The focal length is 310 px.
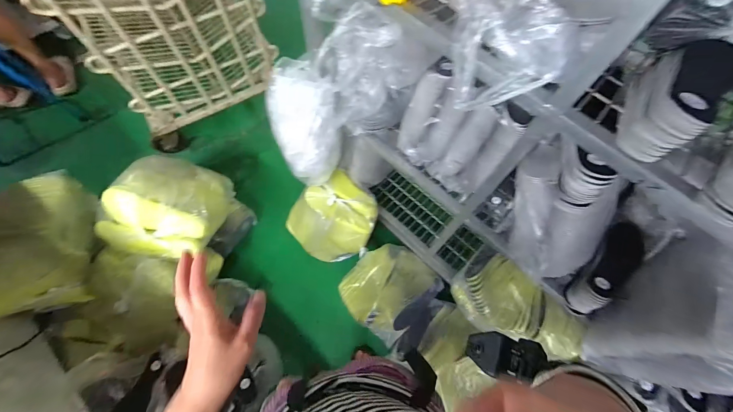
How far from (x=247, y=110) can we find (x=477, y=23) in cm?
135.0

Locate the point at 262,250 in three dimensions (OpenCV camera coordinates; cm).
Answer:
(-53.1, 22.9, 157.9)

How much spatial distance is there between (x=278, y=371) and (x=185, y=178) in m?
0.712

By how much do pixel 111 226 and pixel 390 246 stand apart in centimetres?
89.5

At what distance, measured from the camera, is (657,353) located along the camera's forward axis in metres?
0.565

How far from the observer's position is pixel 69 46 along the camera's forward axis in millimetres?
1592

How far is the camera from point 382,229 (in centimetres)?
128.8

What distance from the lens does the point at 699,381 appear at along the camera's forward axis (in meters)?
0.527

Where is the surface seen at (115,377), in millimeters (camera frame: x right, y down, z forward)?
(-767, 524, 942)

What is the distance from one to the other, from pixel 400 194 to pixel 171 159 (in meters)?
0.854

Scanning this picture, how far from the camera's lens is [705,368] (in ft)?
1.632

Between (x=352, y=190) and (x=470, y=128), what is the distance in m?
0.541

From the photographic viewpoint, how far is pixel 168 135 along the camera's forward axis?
53.05 inches

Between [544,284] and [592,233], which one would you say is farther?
[544,284]

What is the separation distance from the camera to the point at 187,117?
131.8 centimetres

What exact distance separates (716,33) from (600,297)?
1.573 ft

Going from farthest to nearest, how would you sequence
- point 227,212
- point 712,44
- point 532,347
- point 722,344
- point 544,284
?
point 227,212, point 544,284, point 722,344, point 712,44, point 532,347

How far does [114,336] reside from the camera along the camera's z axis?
1.013 m

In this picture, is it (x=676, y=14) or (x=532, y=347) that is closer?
(x=532, y=347)

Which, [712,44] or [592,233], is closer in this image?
[712,44]

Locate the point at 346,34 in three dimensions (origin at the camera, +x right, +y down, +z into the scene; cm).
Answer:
(-4.3, -36.7, 66.2)

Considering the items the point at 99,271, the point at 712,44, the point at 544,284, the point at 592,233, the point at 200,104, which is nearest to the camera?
the point at 712,44

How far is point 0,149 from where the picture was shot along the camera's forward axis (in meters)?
1.458
